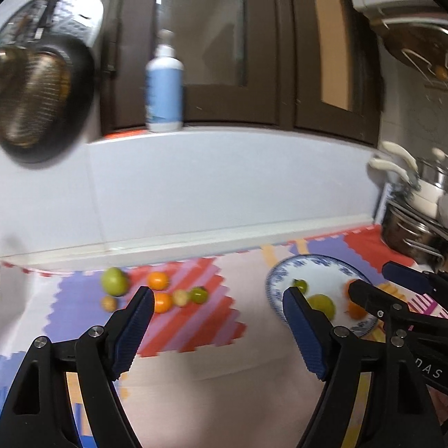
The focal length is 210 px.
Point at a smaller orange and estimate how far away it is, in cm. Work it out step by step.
Pixel: (158, 280)
Edges: (147, 281), (169, 281)
Size in pixels = 169 - 147 = 22 px
Real size ≈ 3.6 cm
Distance = focal length · real size / size in pixels = 210 · 3.6 / 22 = 34.4 cm
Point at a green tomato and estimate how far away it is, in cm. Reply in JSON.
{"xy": [199, 294], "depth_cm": 30.9}
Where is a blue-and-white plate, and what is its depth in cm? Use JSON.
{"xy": [327, 274], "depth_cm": 36.7}
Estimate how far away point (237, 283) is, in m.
0.362
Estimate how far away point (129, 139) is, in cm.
28.4
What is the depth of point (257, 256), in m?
0.417
